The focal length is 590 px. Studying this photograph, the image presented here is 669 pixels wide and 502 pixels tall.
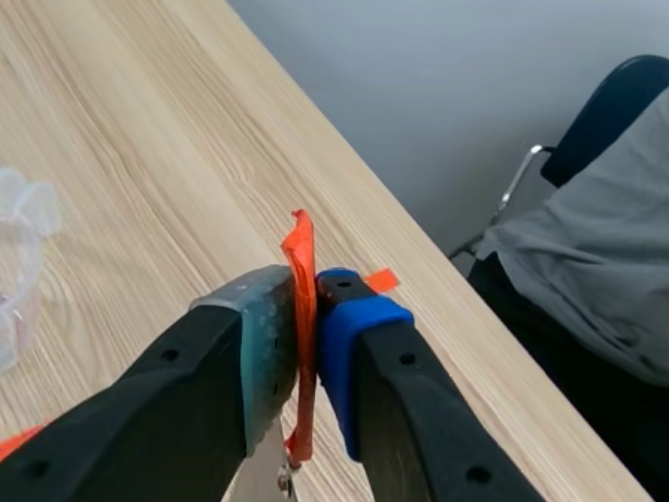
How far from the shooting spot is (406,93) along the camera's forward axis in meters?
0.950

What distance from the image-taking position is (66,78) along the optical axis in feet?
1.801

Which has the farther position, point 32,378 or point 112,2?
point 112,2

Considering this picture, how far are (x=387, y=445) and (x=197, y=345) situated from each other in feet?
0.106

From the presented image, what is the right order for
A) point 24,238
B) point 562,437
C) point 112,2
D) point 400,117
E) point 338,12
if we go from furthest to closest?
point 400,117, point 338,12, point 112,2, point 562,437, point 24,238

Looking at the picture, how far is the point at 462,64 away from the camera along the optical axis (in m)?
0.902

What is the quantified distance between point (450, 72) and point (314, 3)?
0.230 m

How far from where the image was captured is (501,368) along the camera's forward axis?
487 millimetres

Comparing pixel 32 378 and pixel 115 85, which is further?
pixel 115 85

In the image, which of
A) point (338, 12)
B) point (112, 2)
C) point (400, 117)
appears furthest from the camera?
point (400, 117)

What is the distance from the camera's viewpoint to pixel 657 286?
0.601 metres

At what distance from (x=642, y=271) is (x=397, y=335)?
61.1 cm

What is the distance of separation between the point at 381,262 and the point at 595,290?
1.014 feet

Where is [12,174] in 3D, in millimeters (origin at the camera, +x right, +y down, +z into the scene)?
(-198, -47, 369)

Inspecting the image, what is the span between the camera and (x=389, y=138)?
101.8 cm

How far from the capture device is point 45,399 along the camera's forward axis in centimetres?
37.3

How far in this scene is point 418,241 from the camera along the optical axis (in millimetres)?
551

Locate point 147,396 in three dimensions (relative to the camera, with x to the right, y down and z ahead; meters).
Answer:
(-0.024, 0.019, 0.076)

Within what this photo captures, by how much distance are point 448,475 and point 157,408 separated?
38mm

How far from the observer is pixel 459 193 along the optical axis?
3.598ft

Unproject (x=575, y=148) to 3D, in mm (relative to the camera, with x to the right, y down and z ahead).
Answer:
(347, -147, 830)

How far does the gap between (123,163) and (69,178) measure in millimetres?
46

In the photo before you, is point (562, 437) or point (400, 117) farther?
point (400, 117)
